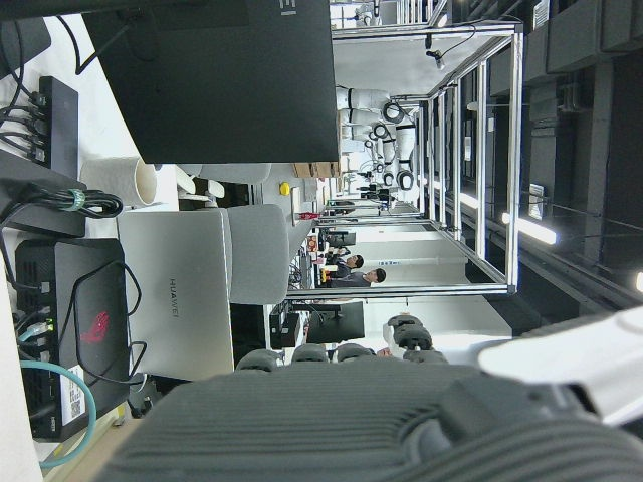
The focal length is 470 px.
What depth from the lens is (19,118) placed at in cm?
62.2

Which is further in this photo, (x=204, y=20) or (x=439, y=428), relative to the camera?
(x=204, y=20)

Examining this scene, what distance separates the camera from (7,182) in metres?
0.555

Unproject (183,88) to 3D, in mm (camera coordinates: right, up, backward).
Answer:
(-195, 218, -653)

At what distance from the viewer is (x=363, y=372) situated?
10.5cm

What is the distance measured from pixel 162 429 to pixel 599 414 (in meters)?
0.105

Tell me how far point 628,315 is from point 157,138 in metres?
0.695

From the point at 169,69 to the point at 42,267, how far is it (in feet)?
1.040

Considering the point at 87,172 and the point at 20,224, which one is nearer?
the point at 20,224

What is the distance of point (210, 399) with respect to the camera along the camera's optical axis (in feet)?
0.329

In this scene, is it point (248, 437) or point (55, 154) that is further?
point (55, 154)

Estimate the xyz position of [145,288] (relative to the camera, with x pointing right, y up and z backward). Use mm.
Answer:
(-318, -79, -834)

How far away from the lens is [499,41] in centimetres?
201.3

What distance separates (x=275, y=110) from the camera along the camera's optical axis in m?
0.661

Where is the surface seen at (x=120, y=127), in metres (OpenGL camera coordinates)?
(-0.374, 0.217, -0.859)

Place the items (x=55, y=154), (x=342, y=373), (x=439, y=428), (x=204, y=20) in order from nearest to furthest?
1. (x=439, y=428)
2. (x=342, y=373)
3. (x=204, y=20)
4. (x=55, y=154)

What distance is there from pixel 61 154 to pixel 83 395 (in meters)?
0.344

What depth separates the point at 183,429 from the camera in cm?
9.0

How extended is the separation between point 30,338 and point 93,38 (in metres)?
0.410

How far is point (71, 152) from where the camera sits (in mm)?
698

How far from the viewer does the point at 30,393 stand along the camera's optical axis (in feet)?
1.988

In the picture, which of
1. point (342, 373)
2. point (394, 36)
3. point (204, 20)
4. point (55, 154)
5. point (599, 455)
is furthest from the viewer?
point (394, 36)

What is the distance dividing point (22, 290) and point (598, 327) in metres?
0.678
